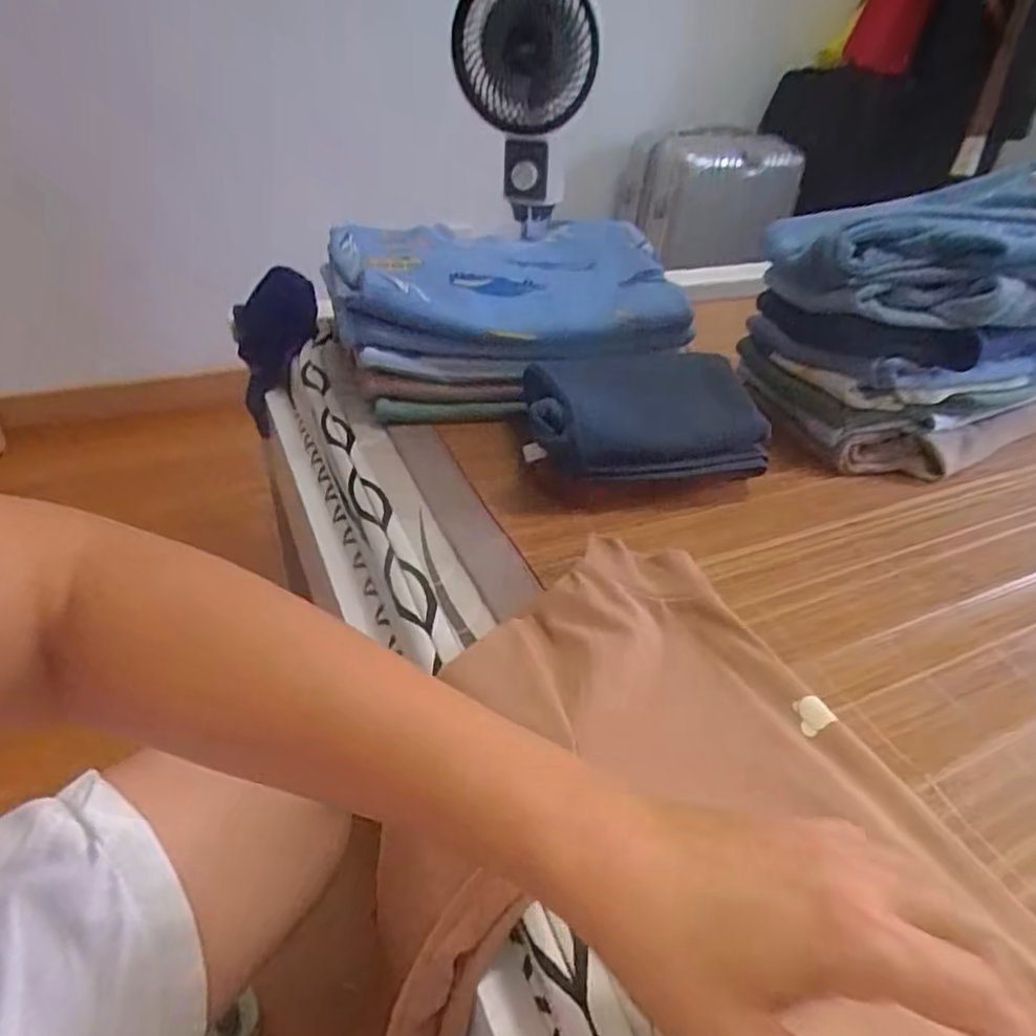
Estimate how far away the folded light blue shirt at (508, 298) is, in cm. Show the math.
Endpoints: (331, 293), (681, 288)
True span ≈ 37.4 cm
Span in pixels = √((681 - 331)² + (293 - 288)²) = 350 px
Focal length ≈ 700 px
Depth = focal length · true span / span in pixels = 700 · 37.4 / 350 = 74.8 cm
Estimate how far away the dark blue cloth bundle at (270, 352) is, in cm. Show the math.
Endpoints: (309, 280), (248, 411)
True span ≈ 17.5 cm
Span in pixels = √((309 - 248)² + (411 - 280)²) = 145 px
Depth = focal length · true span / span in pixels = 700 · 17.5 / 145 = 84.5 cm
